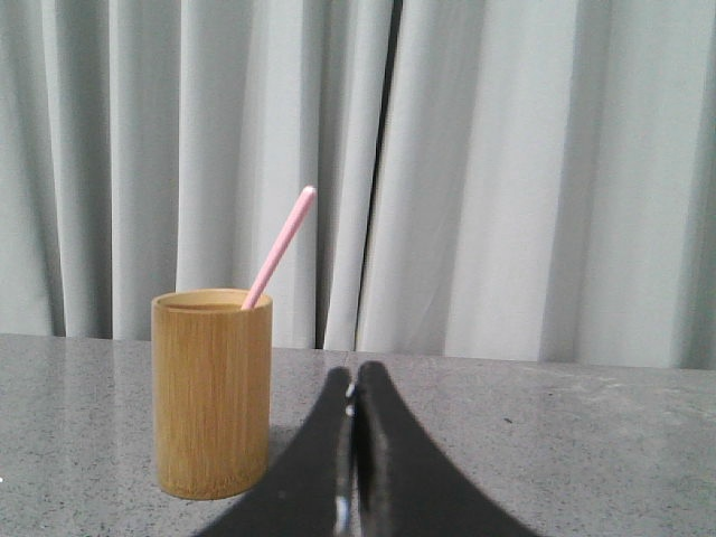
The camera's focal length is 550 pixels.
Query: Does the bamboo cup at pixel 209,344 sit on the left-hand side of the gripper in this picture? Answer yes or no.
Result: yes
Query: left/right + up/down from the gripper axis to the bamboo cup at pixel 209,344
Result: left by 9.8 cm and down by 10.8 cm
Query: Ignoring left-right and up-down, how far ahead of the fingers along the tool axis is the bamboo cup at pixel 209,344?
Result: 21.6 cm
